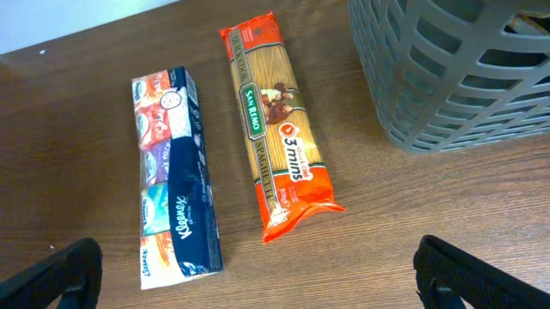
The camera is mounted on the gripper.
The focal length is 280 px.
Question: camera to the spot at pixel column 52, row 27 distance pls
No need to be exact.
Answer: It's about 50 cm away.

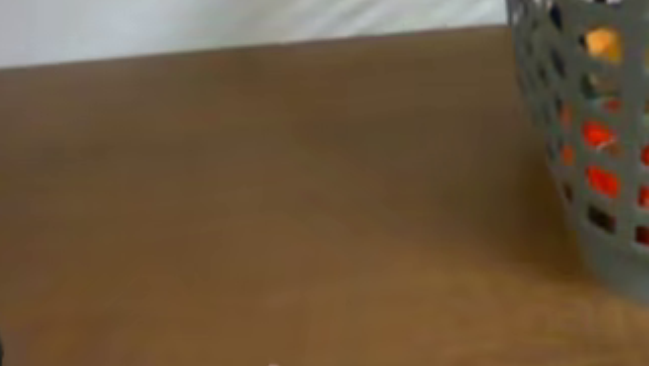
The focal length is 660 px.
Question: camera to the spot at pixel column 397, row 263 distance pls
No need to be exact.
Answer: It's about 36 cm away.

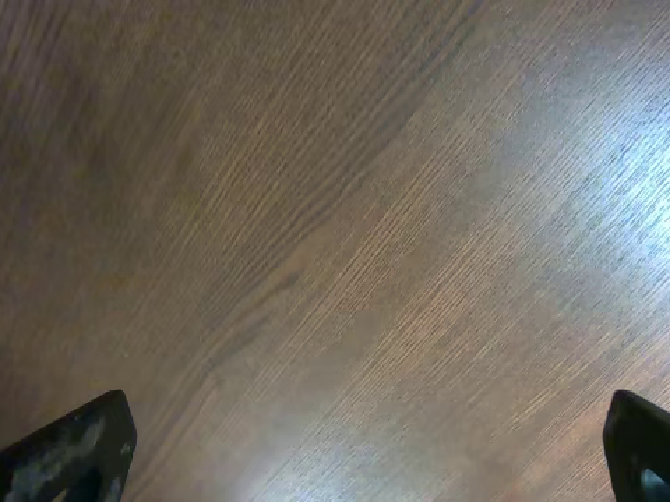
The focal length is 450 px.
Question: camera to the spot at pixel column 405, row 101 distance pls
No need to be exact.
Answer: It's about 24 cm away.

